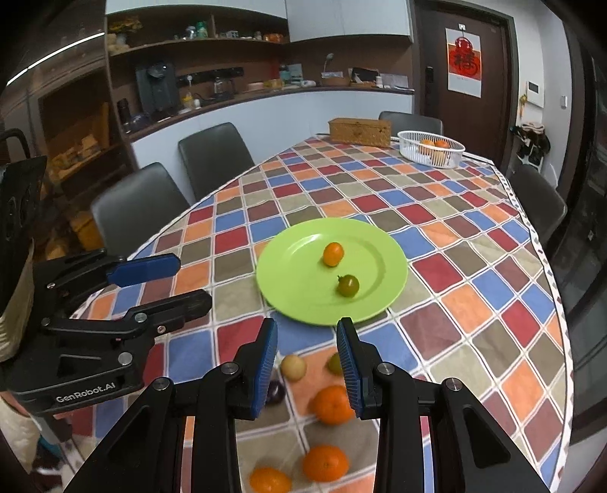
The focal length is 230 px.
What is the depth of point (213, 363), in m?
0.25
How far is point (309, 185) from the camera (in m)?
0.58
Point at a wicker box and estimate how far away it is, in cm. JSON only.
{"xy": [359, 131], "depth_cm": 82.0}
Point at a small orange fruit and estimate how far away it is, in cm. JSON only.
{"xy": [333, 253], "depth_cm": 34.2}
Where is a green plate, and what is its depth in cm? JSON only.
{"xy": [296, 292], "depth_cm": 31.6}
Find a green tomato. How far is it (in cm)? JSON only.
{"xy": [348, 285], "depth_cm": 29.4}
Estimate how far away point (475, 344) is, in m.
0.23
